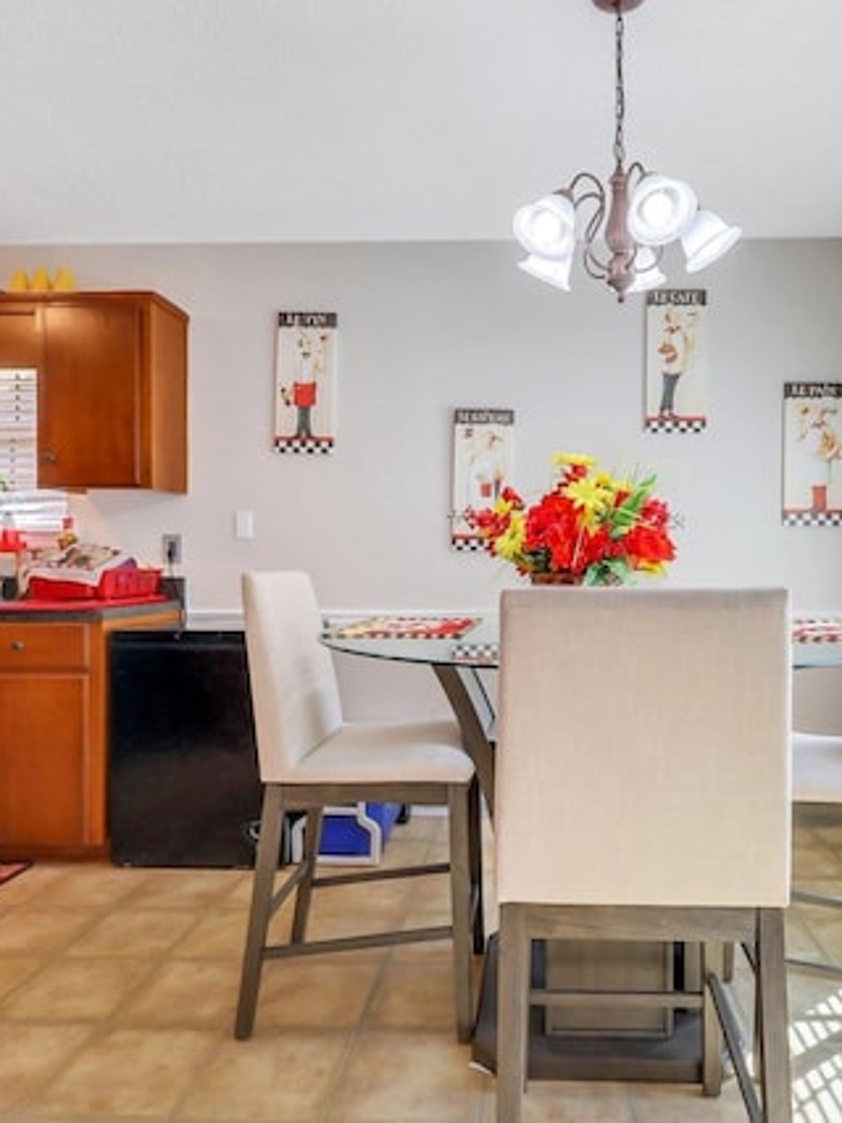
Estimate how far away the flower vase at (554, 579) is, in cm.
173.6
